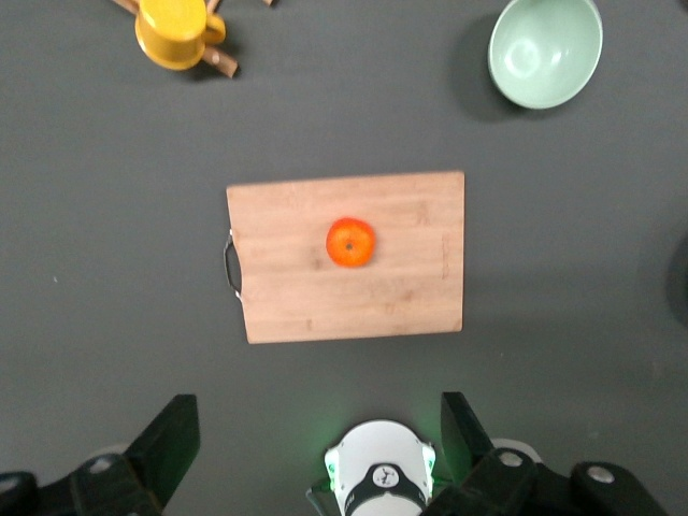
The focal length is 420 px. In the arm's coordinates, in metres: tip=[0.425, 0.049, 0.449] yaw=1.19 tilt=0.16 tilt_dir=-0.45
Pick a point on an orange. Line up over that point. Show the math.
Orange: at (349, 244)
Going straight down, the gripper lands at: (341, 237)
Offset right in the image ≈ 0.010 m
Offset up in the image ≈ -0.009 m
Image right, in the arm's axes = (cos(yaw), sin(yaw)) = (cos(1.19), sin(1.19)) = (0.372, 0.928)
Image up, in the arm's axes = (-sin(yaw), cos(yaw)) = (-0.928, 0.372)
Move = offset right × image right + offset up × image up = 0.010 × (0.372, 0.928) + (-0.009) × (-0.928, 0.372) = (0.012, 0.006) m
New position = tip + move = (0.425, 0.049) + (0.012, 0.006) = (0.437, 0.055) m
Length of the move = √(0.012² + 0.006²) = 0.013 m
Lined up to begin with (within 0.02 m)? 0.013 < 0.02, so yes
